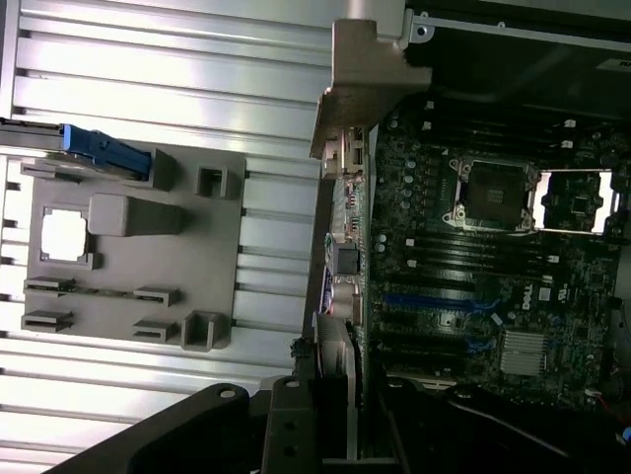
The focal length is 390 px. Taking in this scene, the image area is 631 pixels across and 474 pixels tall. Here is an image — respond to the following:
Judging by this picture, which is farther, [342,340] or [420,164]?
[420,164]

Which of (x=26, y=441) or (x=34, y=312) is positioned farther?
(x=26, y=441)

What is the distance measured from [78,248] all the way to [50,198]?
0.064 meters

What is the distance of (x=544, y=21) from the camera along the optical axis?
0.245 m

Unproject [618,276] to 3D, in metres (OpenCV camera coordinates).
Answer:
(0.323, 0.037, 0.407)

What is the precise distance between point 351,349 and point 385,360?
29.8 centimetres

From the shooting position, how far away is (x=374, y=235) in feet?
1.311

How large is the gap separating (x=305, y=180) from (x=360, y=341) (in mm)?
304

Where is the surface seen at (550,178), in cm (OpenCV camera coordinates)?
(23.8, -6.4, 38.9)

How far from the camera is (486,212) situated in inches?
15.70

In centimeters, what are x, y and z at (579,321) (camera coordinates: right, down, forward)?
(28.1, 8.4, 40.7)

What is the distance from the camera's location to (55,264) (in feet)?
1.298

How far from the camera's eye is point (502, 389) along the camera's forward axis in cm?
41.0

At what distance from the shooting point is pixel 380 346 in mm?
405

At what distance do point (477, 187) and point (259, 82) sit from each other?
252mm

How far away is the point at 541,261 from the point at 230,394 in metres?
0.398

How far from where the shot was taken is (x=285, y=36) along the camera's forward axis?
1.332ft

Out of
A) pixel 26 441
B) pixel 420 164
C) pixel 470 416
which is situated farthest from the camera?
pixel 26 441

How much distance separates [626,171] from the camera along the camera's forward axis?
402mm

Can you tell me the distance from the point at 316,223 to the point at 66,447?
1.220 ft

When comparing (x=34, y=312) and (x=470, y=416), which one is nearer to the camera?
(x=470, y=416)

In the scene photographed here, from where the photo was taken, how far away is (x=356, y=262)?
133 mm

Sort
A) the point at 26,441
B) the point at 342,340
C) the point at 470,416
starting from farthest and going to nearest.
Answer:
1. the point at 26,441
2. the point at 342,340
3. the point at 470,416
